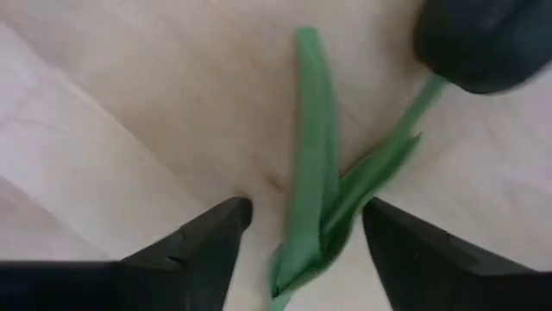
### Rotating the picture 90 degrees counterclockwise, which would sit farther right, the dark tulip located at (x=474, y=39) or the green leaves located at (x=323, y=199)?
the green leaves

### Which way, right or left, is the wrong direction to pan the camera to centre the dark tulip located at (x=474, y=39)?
left

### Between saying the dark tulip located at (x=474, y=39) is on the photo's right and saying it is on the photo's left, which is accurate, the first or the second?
the first

